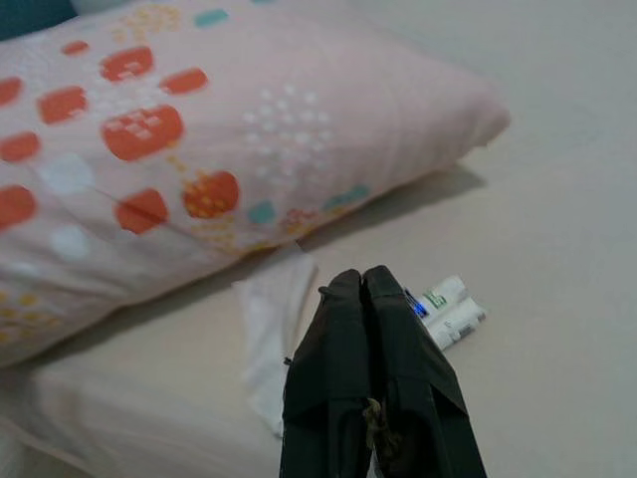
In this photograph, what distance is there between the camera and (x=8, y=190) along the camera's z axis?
0.765ft

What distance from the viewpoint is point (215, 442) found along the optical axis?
9.84 inches

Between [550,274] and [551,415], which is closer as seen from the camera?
[551,415]

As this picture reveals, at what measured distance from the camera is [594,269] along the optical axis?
0.910ft

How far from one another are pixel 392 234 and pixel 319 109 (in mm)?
117

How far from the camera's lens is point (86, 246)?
245mm

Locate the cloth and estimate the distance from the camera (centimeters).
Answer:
(269, 328), 27.7 centimeters

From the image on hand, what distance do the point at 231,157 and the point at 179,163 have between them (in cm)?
3.1

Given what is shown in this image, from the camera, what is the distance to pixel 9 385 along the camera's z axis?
0.979ft

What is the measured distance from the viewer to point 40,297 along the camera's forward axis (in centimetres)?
24.9

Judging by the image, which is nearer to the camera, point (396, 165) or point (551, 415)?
point (551, 415)

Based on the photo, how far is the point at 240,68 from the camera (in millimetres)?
268

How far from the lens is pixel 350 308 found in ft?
0.256

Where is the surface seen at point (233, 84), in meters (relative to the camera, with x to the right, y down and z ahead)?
(-0.056, -0.096, 0.262)

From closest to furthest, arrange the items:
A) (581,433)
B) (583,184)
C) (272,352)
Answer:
(581,433) → (272,352) → (583,184)

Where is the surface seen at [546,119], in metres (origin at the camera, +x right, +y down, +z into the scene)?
(0.223, -0.112, 0.400)

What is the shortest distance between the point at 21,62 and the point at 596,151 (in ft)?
1.513

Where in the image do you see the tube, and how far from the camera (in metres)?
(448, 310), 0.269 metres

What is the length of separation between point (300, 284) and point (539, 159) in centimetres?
24.2
